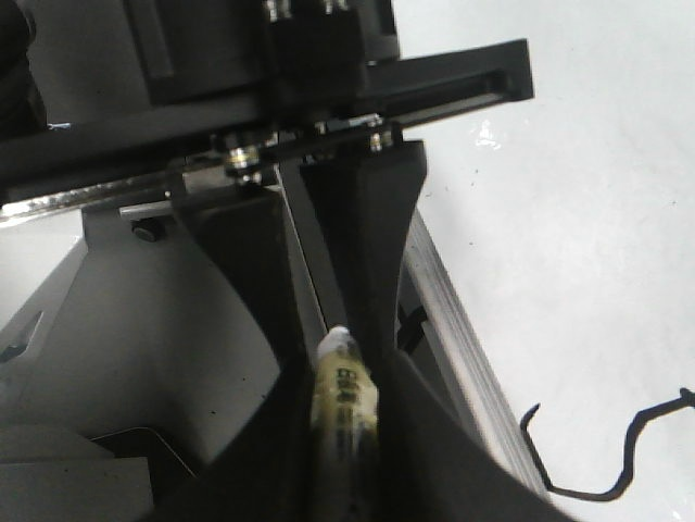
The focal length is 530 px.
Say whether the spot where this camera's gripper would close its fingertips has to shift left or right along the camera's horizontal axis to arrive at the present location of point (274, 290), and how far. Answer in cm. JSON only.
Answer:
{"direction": "left", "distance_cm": 2.0}

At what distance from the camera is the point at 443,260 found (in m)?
0.304

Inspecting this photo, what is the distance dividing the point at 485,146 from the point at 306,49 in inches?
8.67

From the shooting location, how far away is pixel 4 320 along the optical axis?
0.360 m

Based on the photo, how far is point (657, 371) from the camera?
232 mm

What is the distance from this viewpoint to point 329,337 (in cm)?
13.1

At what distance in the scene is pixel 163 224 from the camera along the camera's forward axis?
1.340m

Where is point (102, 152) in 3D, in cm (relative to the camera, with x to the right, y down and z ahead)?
(-5.5, -2.1, 11.8)

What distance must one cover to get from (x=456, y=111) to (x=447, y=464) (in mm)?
101

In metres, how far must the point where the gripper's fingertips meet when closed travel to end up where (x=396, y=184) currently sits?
0.053

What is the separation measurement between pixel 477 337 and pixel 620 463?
0.277ft

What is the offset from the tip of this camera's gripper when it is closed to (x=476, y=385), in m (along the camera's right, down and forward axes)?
(0.063, 0.038, 0.157)

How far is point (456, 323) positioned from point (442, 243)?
0.047m

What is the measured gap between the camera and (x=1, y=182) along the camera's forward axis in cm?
11.4

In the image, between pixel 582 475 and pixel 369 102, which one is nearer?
pixel 369 102

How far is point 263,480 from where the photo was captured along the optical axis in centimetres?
6.9

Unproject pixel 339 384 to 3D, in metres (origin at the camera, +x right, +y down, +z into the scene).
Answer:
(-0.002, 0.026, 0.101)

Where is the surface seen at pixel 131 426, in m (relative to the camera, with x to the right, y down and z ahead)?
(-0.446, 0.359, 1.088)

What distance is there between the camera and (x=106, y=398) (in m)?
1.112

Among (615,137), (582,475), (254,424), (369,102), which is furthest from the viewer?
(615,137)

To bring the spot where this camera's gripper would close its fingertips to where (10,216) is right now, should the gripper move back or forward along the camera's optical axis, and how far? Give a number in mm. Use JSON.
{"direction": "forward", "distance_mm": 21}

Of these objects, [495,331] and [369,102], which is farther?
[495,331]

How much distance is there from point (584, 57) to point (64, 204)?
260mm

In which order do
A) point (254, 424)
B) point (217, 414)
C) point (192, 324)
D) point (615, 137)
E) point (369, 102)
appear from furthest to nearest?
1. point (192, 324)
2. point (217, 414)
3. point (615, 137)
4. point (369, 102)
5. point (254, 424)

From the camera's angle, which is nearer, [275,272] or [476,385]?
[275,272]

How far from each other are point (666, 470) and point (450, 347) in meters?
0.108

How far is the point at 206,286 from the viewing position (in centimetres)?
125.9
